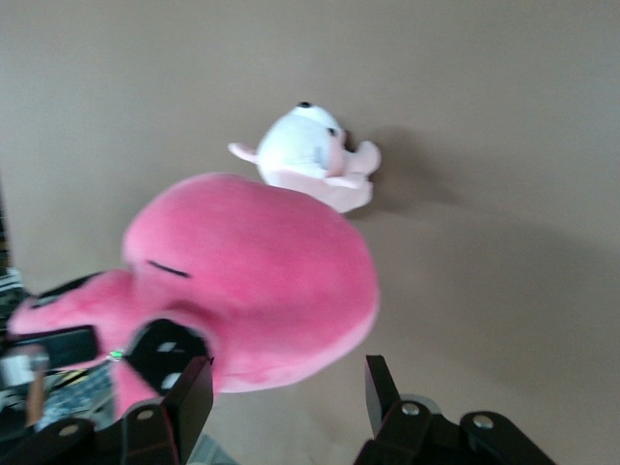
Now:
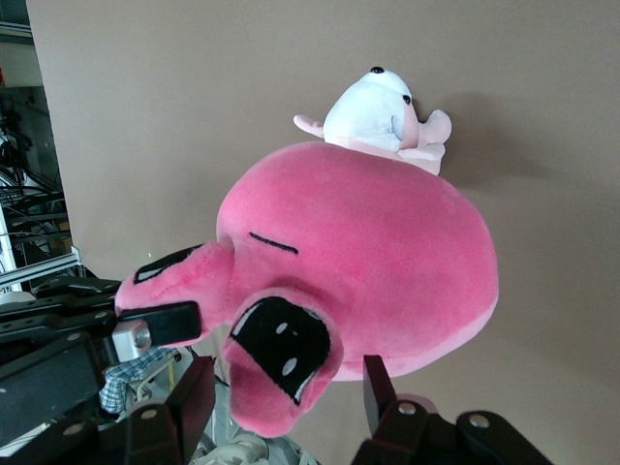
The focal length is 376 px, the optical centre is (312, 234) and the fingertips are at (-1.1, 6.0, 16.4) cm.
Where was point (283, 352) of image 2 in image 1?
[165, 368]
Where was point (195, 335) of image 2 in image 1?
[92, 357]
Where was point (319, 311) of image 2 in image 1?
[201, 330]
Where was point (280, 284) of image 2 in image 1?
[172, 307]
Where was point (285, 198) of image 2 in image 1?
[180, 227]
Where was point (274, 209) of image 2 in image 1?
[170, 238]
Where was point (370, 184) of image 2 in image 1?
[259, 214]
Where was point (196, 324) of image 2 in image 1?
[93, 346]
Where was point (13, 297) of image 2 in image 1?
out of view
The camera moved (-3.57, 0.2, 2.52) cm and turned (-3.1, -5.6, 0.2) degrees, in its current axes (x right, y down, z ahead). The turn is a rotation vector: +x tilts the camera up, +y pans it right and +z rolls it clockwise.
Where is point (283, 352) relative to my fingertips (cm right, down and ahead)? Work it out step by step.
Match in image 1: (165, 368)
Lens distortion: small
Without the rotation = (165, 368) rotated by (3.1, 5.6, -0.2) degrees = (208, 342)
Parallax in x = 208 - 283 = -75 px
Pixels from centre = 208 - 312 = -104 px
Depth = (focal length · move right - pixels from centre · move ahead) / parallax = (376 · (-3.57) - (-104) · 2.52) / (-75) = (-1342.32 - (-262.08)) / (-75) = -1080.24 / (-75) = 14.4 cm
Right of the camera = (x - centre x) · depth / focal length = (283 - 312) · 14.4 / 376 = -1.1 cm
Down from the camera = (y - centre y) · depth / focal length = (352 - 234) · 14.4 / 376 = 4.5 cm
From the fingertips = (right, down, depth) - fingertips = (-1.1, 4.5, 14.4) - (-1.1, 6.0, 16.4) = (0.0, -1.5, -2.0) cm
Between the fingers? maybe
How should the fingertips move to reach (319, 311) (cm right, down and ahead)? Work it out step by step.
Match in image 1: (201, 330)
Lens distortion: small
Without the rotation = (201, 330) rotated by (3.1, 5.6, -0.2) degrees = (241, 307)
Parallax in x = 241 - 319 = -78 px
Pixels from centre = 241 - 312 = -71 px
Depth = (focal length · move right - pixels from centre · move ahead) / parallax = (376 · (-3.57) - (-71) · 2.52) / (-78) = (-1342.32 - (-178.92)) / (-78) = -1163.4 / (-78) = 14.9 cm
Right of the camera = (x - centre x) · depth / focal length = (319 - 312) · 14.9 / 376 = 0.3 cm
Down from the camera = (y - centre y) · depth / focal length = (311 - 234) · 14.9 / 376 = 3.1 cm
From the fingertips = (right, down, depth) - fingertips = (0.3, 3.1, 14.9) - (-1.1, 6.0, 16.4) = (1.4, -2.9, -1.5) cm
Between the fingers? no
